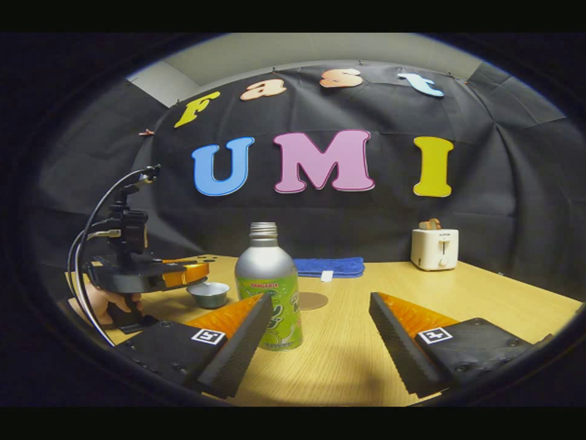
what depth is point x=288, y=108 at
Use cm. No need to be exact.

68

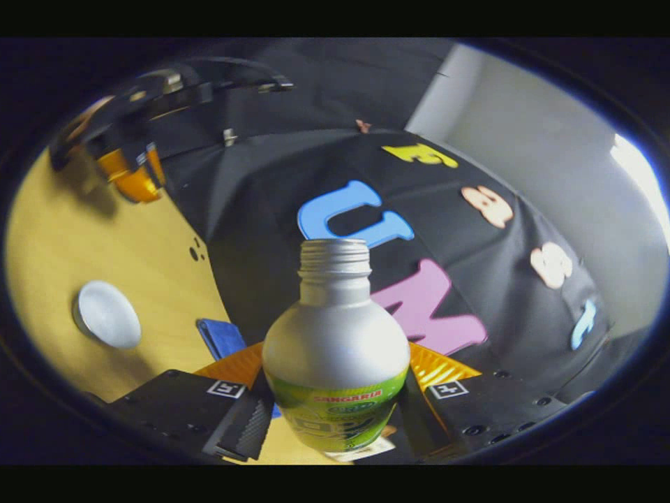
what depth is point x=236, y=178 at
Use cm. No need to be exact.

61

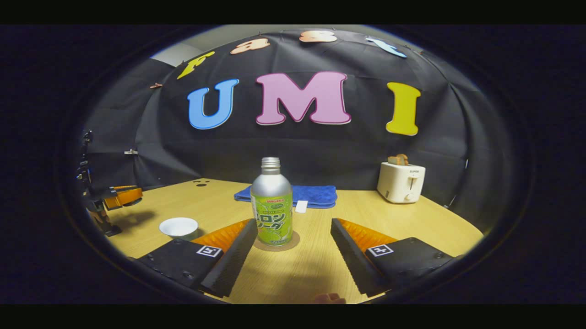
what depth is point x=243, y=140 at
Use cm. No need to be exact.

60

